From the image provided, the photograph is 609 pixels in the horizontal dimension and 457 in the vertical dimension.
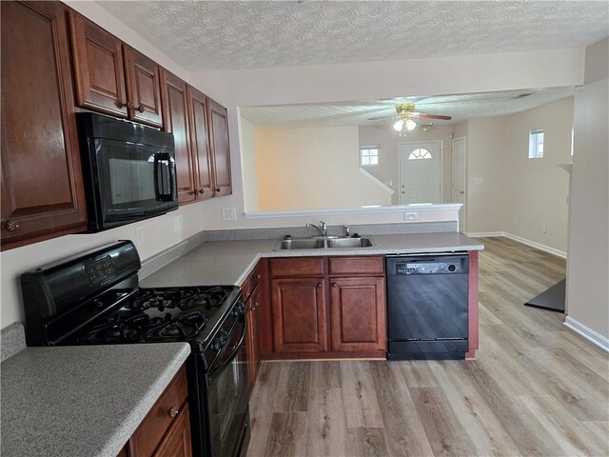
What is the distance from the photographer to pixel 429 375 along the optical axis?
2.78 m

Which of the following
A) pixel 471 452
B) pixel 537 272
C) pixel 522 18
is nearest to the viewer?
pixel 471 452

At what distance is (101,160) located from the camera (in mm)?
1353

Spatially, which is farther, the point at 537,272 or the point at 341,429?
the point at 537,272

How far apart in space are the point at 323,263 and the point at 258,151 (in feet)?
13.8

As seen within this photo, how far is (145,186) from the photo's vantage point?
1.68m

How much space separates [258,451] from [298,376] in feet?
2.62

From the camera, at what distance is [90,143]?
1.31 m

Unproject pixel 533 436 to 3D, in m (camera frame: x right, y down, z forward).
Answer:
(1.24, 1.13, 2.10)

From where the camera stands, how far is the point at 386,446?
6.84 feet

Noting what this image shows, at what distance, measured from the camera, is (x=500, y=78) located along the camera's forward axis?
10.3 ft

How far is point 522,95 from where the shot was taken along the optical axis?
4934 mm

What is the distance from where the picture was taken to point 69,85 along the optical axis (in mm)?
1271

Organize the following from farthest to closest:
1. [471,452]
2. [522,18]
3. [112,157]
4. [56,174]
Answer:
1. [522,18]
2. [471,452]
3. [112,157]
4. [56,174]

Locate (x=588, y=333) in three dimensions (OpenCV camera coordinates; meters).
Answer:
(2.34, 0.87, 3.19)

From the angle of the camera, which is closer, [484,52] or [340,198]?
[484,52]

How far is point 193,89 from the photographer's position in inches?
98.7

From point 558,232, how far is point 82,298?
6.53 m

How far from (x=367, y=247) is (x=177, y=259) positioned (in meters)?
1.44

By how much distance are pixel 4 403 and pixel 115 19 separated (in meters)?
1.99

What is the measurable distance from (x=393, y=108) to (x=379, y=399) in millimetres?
3986

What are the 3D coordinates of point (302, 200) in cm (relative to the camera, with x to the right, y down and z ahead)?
(-4, -48, 666)

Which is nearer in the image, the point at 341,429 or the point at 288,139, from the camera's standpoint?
the point at 341,429
